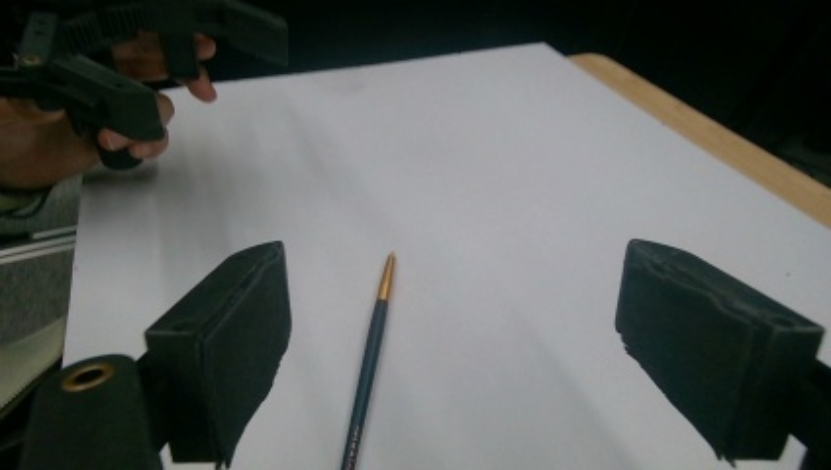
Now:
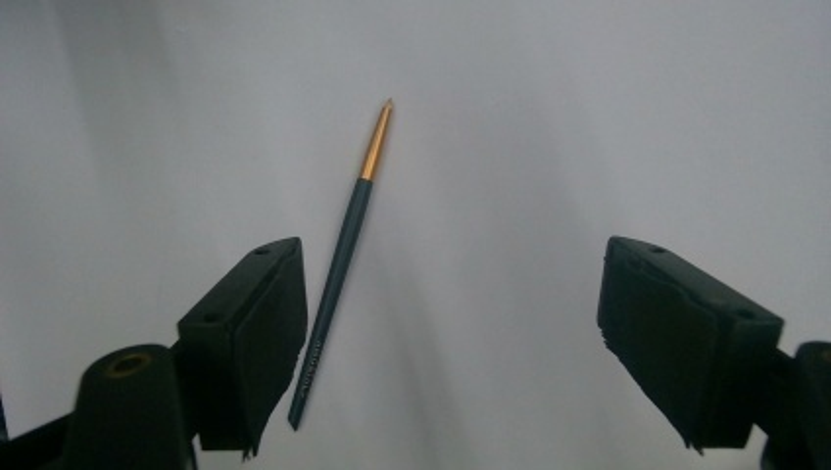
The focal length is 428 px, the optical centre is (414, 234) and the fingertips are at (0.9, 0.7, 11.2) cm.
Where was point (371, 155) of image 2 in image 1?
[384, 285]
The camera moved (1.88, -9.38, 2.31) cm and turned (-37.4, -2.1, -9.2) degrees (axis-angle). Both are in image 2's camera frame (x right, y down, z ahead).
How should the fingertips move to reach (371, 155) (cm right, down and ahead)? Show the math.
Same point in image 1: (384, 285)
Lens distortion: small
With the camera's turn undone = (384, 285) rotated by (37.4, 2.1, 9.2) degrees = (413, -23)
Shift in y = -23 − 155 = -178 px
Pixels from centre = -23 − 234 = -257 px
Depth = (focal length × move down − pixels from centre × move ahead) / shift = (428 × (-9.38) − (-257) × 2.31) / (-178) = (-4014.64 − (-593.67)) / (-178) = -3420.97 / (-178) = 19.2 cm
Right of the camera = (x − centre x) × depth / focal length = (371 − 414) × 19.2 / 428 = -1.9 cm
Down from the camera = (y − centre y) × depth / focal length = (155 − 234) × 19.2 / 428 = -3.5 cm
From the fingertips = (right, down, depth) − fingertips = (-1.9, -3.5, 19.2) − (0.9, 0.7, 11.2) = (-2.8, -4.2, 8.0) cm
Between the fingers? no
